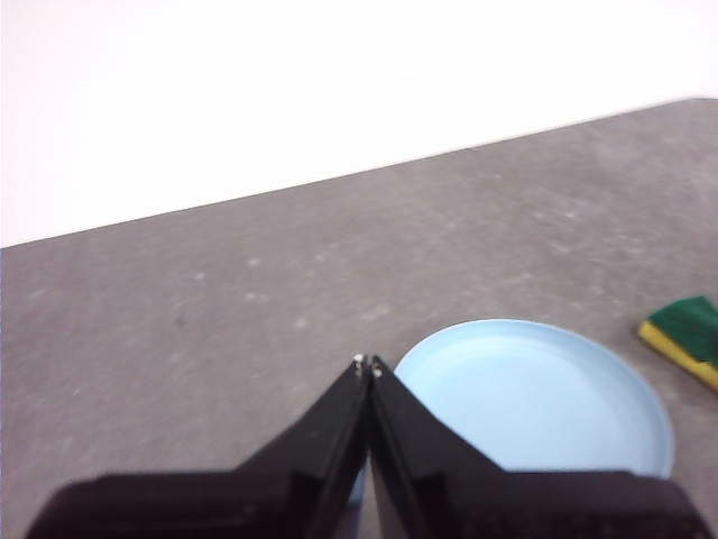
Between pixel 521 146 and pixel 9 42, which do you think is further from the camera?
pixel 521 146

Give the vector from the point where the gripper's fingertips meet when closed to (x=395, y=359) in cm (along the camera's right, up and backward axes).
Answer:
(2.6, -5.6, -33.4)

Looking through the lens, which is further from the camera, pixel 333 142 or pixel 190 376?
pixel 333 142

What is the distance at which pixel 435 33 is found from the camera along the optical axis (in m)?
0.757

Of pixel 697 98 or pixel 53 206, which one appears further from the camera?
pixel 697 98

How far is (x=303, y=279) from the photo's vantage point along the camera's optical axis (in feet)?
1.921

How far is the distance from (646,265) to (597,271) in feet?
0.182

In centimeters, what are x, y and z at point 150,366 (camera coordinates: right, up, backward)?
(-20.2, -9.0, -47.8)

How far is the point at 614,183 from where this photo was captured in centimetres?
73.1

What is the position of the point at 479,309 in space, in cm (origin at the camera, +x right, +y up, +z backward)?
(11.4, -4.0, -51.9)

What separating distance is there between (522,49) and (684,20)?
0.348m

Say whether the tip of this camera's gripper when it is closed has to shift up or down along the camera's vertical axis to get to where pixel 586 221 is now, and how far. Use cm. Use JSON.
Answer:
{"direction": "up", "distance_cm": 8.8}

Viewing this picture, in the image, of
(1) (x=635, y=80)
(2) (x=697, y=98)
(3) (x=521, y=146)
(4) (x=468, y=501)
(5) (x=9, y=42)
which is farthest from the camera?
(2) (x=697, y=98)

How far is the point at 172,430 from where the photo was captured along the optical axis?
41.4 cm

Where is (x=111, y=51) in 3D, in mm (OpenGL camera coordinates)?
(-309, 264, -618)

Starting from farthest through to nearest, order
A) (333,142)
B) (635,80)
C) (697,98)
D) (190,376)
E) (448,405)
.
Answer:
(697,98) > (635,80) > (333,142) > (190,376) > (448,405)

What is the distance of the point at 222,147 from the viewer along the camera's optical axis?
28.61 inches

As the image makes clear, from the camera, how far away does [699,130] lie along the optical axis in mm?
876

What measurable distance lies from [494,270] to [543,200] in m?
0.190

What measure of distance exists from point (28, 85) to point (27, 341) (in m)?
0.308

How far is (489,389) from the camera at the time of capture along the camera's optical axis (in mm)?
423

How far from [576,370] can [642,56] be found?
29.50 inches

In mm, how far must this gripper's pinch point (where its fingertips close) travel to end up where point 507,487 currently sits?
79

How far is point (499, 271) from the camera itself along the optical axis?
0.574m

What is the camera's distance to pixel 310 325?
0.515m

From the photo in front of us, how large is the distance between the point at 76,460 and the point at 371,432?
0.379 m

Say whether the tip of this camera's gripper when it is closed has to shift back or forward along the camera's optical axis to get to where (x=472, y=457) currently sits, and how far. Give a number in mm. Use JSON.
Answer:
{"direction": "back", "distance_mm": 50}
